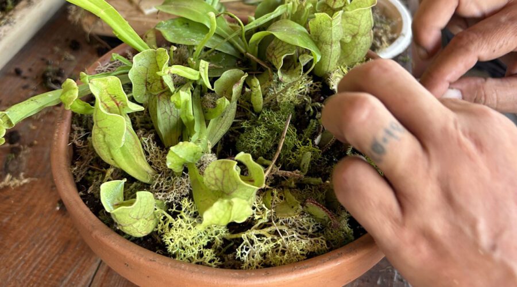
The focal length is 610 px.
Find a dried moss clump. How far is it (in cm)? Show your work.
Position in the image: (190, 235)
Endpoints: (162, 213), (220, 262)
Apparent size = sqrt((220 - 162)**2 + (262 - 213)**2) = 76 px
True size ~ 5.2 cm
Distance from the camera = focal length * true size / apparent size = 610 * 5.2 / 76 = 41.7 cm
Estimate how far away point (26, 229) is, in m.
0.540
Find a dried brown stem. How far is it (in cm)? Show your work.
Position in the image: (279, 147)
Endpoints: (266, 177), (292, 115)
Apparent size = sqrt((292 - 266)**2 + (177 - 115)**2) = 67 px
True size ~ 4.7 cm
Distance from the camera = focal length * true size / apparent size = 610 * 4.7 / 67 = 42.8 cm
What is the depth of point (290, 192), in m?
0.443
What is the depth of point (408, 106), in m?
0.336
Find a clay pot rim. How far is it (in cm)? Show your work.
Position in the image: (168, 262)
Endpoints: (53, 170), (379, 260)
Apparent size = sqrt((379 - 53)**2 + (260 - 170)**2) = 338 px
True size ~ 22.3 cm
Distance from the camera = focal length * true size / apparent size = 610 * 22.3 / 338 = 40.2 cm
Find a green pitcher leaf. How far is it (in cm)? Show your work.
Position in the image: (118, 129)
Endpoints: (99, 78), (141, 181)
Apparent size = sqrt((141 - 99)**2 + (181 - 78)**2) = 111 px
True size ~ 7.2 cm
Distance from the camera = focal length * true size / apparent size = 610 * 7.2 / 111 = 39.6 cm
